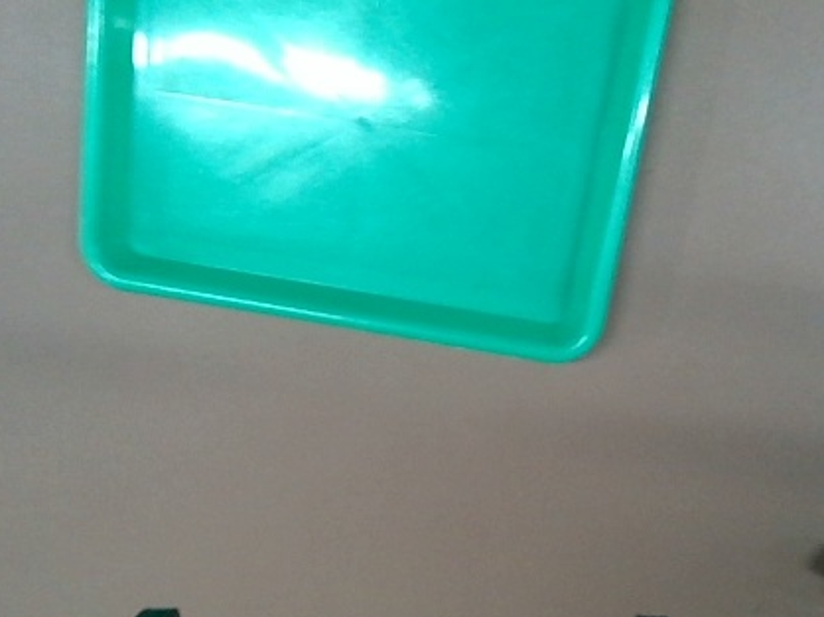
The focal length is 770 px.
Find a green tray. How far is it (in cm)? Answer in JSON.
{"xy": [367, 101], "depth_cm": 47.3}
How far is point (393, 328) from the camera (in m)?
0.486
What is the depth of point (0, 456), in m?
0.554
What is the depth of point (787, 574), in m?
0.540
